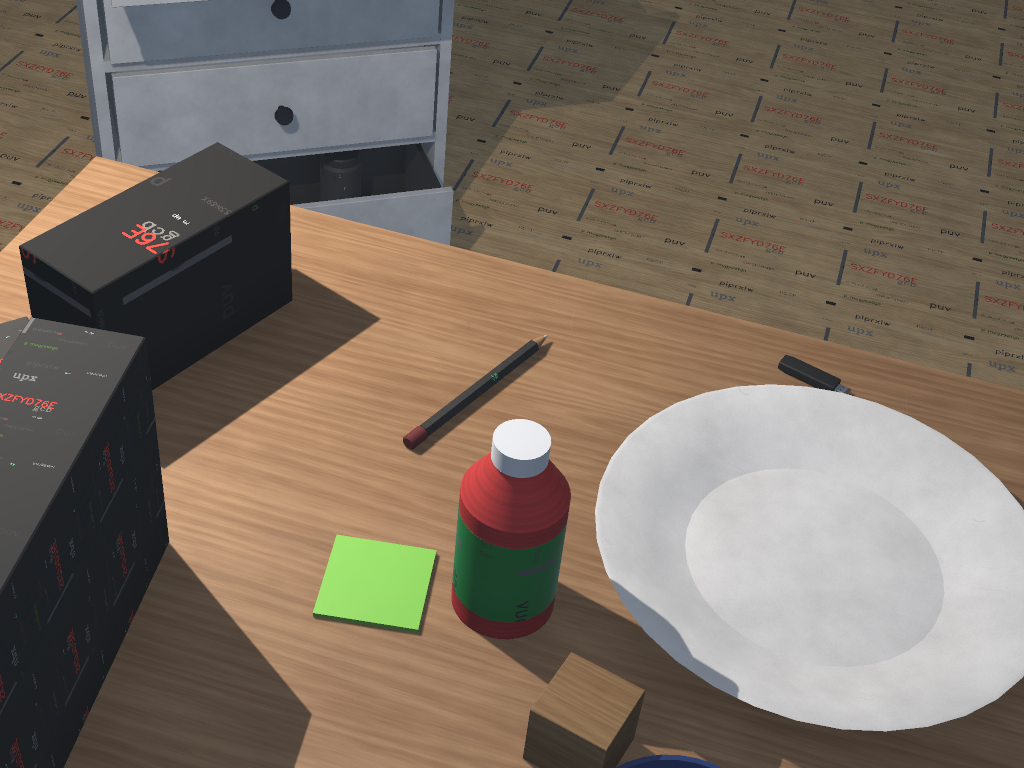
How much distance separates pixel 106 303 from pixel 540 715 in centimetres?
35.7

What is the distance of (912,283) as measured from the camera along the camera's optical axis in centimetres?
235.7

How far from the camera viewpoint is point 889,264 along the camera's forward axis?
7.844 ft

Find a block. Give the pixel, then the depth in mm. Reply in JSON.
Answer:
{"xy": [583, 718], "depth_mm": 712}

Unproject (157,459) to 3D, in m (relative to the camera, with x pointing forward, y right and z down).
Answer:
(0.780, -0.192, 0.041)

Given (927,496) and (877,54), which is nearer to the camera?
(927,496)

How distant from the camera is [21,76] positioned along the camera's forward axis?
2.602 meters

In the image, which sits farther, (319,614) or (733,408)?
(733,408)

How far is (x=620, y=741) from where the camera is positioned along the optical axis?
0.723 m

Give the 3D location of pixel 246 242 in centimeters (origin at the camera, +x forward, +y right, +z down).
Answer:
(92.8, -17.1, -9.1)

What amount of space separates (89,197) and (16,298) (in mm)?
125

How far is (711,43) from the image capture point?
2.909 m

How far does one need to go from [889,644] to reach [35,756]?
1.504ft

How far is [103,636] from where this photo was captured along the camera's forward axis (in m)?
0.741

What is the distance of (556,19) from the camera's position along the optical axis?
2930 millimetres

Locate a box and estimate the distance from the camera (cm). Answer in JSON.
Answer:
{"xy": [171, 259], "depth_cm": 87.7}

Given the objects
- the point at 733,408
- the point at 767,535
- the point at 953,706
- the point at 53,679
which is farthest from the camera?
the point at 733,408

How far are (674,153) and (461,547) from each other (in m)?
1.914

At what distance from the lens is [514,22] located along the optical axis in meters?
2.906
